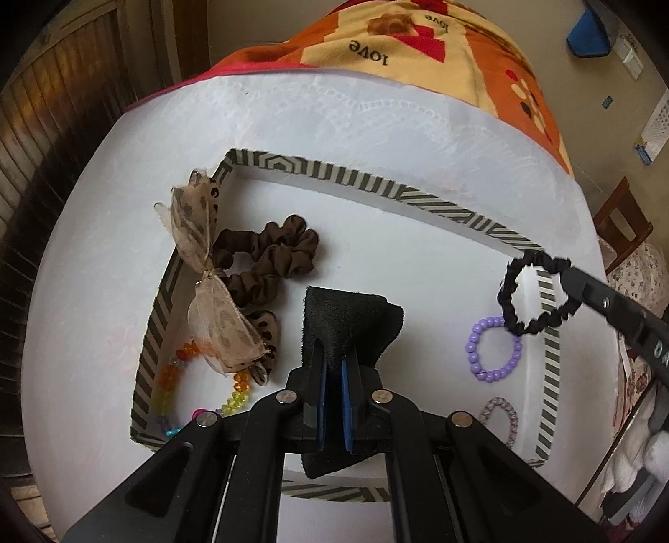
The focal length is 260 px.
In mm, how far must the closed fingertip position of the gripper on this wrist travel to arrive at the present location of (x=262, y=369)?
50

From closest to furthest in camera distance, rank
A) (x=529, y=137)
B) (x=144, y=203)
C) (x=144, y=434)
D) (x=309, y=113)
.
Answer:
(x=144, y=434)
(x=144, y=203)
(x=309, y=113)
(x=529, y=137)

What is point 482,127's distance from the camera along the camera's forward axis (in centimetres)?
23.1

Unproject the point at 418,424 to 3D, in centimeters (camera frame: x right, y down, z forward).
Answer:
(2.5, 4.2, 6.4)

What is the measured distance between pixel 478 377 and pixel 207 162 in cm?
30.9

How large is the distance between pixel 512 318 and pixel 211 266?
20.6cm

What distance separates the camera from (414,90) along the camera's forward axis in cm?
22.3

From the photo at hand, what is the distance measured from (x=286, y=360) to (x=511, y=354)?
0.206 m

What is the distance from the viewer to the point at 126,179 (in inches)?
7.30

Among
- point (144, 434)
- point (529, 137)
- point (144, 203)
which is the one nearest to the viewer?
point (144, 434)

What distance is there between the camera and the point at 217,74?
0.197 metres

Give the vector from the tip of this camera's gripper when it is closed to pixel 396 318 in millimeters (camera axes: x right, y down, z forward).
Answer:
(34, -14, 4)

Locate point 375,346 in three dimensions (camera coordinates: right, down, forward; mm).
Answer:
(21, 33, 125)

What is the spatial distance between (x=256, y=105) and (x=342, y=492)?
1.069 feet

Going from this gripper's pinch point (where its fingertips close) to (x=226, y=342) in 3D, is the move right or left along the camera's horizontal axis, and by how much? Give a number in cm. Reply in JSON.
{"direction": "left", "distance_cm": 6.1}

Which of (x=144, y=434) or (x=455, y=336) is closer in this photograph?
(x=144, y=434)

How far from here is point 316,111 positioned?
0.212m

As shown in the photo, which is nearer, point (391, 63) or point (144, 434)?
point (144, 434)

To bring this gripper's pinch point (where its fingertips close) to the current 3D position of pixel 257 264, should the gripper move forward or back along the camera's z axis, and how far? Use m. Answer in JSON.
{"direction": "forward", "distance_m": 0.037}

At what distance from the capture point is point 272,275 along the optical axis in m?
0.169

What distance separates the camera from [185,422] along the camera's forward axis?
13.2 cm

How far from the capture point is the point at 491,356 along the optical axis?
0.628 ft

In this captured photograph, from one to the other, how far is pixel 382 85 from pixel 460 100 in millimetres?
99

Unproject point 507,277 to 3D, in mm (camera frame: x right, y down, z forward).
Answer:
(117, -2, 145)

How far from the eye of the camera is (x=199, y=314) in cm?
13.4

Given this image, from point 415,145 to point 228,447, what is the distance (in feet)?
0.888

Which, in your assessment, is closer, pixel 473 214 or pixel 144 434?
pixel 144 434
